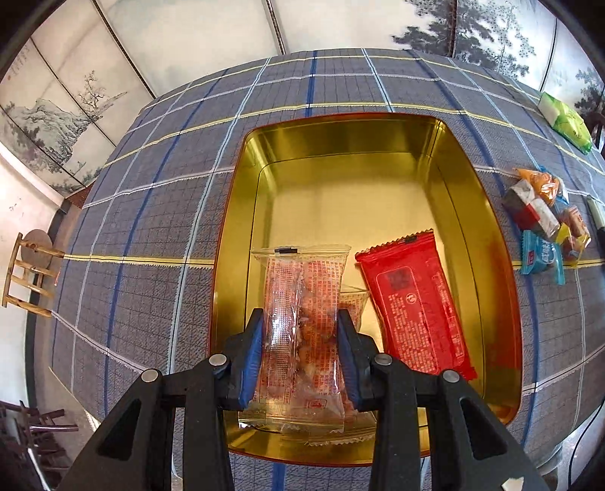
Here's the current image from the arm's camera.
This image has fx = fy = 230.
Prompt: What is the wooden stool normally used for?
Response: It is normally used for sitting on.

Prompt: the open gold tin seen at <378, 136> or the red packet seen at <416, 302> nearer to camera
Answer in JSON.
Response: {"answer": "red packet"}

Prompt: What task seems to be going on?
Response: The gripper seems to be picking up or placing a clear-wrapped packet in a tray.

Prompt: How far from the camera would you say the point at <311, 131> is? (in cm) Answer in JSON.
Response: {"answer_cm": 18.0}

Prompt: depth from camera for the point at <439, 128>
(in cm) Answer in JSON.
Response: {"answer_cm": 15.1}

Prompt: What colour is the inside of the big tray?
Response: The inside of the tray is gold.

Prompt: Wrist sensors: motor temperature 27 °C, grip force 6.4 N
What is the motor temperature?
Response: The motor temperature is 27 °C.

